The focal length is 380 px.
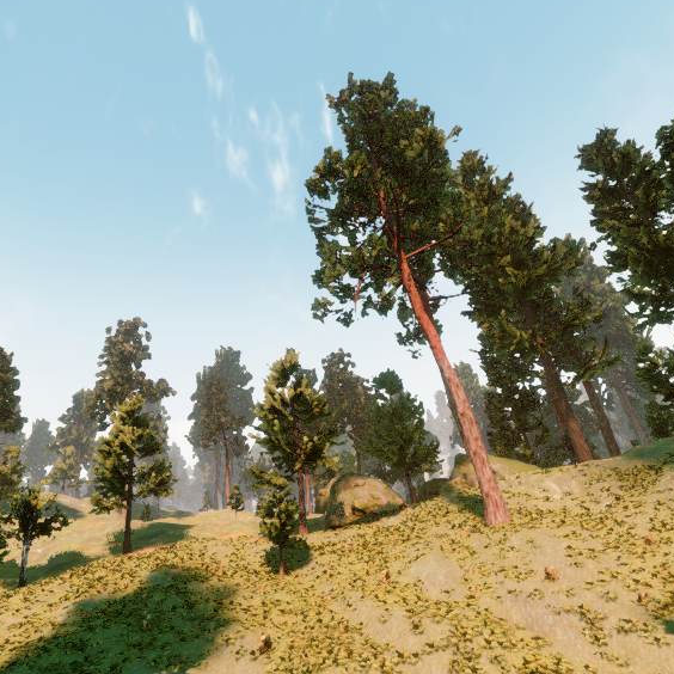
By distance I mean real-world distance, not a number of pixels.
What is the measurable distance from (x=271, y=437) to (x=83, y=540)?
950 inches

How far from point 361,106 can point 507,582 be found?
44614 mm

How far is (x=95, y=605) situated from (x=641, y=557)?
30698 mm

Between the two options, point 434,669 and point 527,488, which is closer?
point 434,669

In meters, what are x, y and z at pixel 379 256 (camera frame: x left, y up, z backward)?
(-4.59, 8.67, -41.81)

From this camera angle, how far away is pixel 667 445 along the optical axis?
32.4 meters

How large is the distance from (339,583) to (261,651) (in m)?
5.98

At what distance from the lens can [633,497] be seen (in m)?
25.2

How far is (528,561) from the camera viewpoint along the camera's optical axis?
20915 millimetres

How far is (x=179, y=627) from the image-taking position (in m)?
18.7

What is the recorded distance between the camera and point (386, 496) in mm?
33139

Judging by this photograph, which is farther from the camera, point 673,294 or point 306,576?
point 673,294

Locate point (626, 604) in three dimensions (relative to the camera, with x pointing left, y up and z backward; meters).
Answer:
(-13.31, -12.29, -17.22)

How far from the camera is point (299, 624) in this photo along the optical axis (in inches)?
736

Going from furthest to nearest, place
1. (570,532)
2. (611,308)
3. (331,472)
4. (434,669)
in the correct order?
(611,308)
(331,472)
(570,532)
(434,669)

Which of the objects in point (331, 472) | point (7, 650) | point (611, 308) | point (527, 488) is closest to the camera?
point (7, 650)

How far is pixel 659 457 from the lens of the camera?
2946 cm

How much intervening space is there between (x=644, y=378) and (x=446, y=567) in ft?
95.2

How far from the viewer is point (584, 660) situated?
15.4 meters

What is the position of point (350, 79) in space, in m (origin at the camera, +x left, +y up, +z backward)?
(-1.50, 28.28, -43.18)

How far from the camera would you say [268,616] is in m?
19.7

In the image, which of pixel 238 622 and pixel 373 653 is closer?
pixel 373 653

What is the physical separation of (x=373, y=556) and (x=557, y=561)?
10.8 meters
